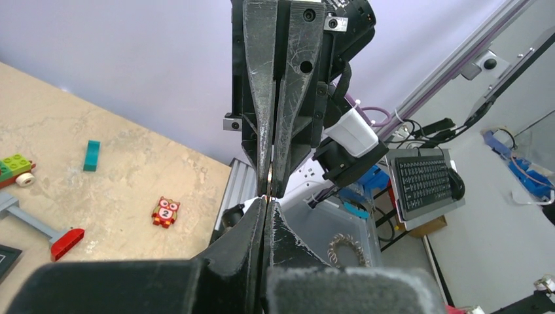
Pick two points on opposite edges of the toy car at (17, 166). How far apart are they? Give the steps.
Physical span ≈ 5.9 cm
Edge pixels: (17, 154), (17, 184)
Span in the image = 184 − 154 = 30 px
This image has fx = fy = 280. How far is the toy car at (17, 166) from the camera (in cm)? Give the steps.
Distance = focal length × physical span / span in the image = 280 × 5.9 / 30 = 55.1 cm
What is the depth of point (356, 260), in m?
0.916
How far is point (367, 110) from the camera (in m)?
0.774
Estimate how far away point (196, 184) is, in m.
0.791
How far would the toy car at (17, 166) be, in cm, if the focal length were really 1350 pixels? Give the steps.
Distance = focal length × physical span / span in the image = 1350 × 5.9 / 30 = 265.5 cm
